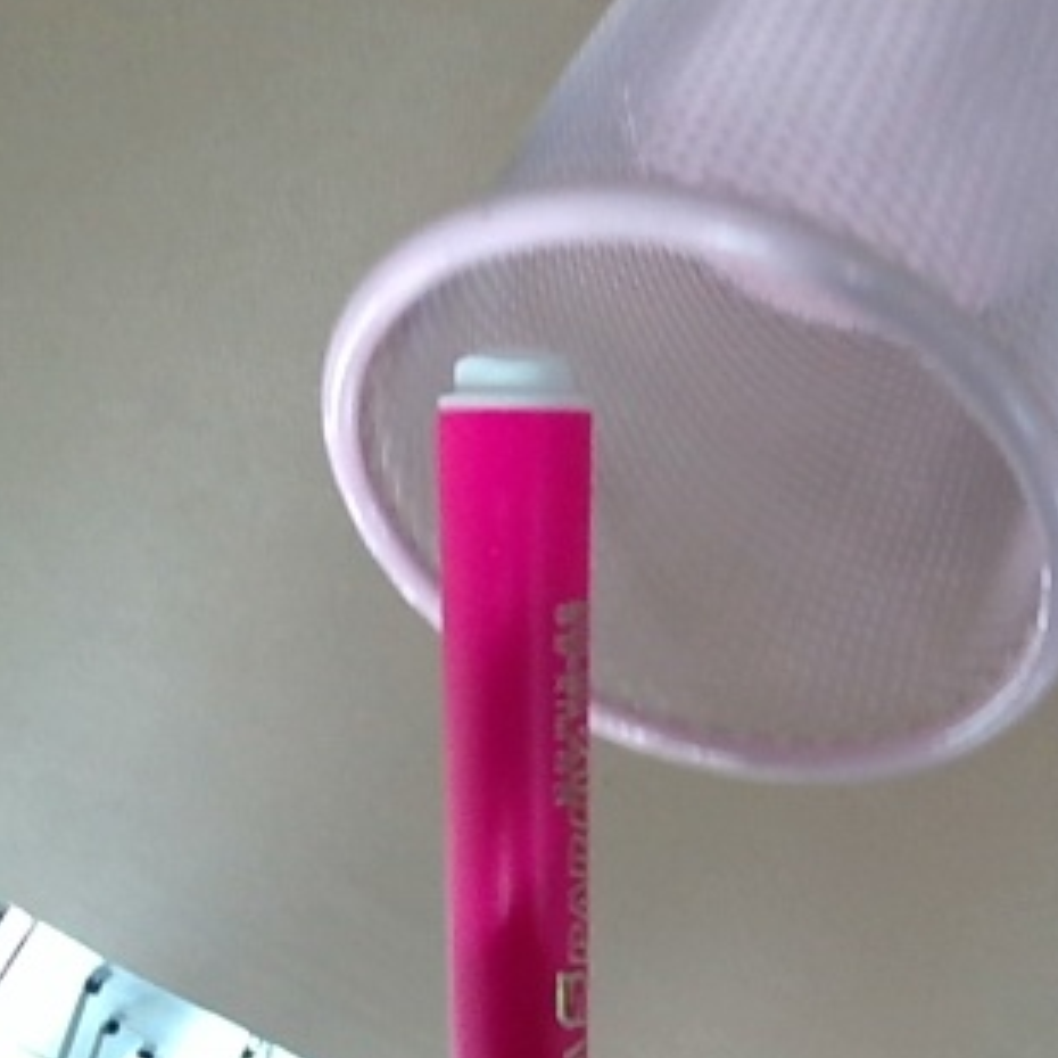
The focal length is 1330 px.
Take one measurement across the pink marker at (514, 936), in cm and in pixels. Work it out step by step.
True span ≈ 1.3 cm
Edge pixels: (452, 936), (585, 936)
Span in the image = 585 - 452 = 133 px
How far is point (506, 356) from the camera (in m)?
0.119
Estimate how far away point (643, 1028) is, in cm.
55.3
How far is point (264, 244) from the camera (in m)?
0.262
